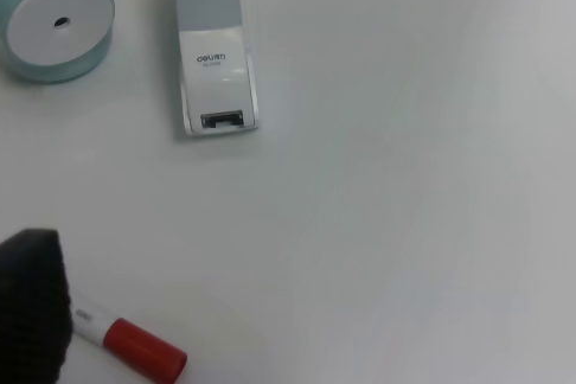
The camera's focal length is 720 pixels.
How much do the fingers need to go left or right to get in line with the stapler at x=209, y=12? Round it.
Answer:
Left 7 centimeters
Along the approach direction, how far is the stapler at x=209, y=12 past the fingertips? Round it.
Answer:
~29 centimeters
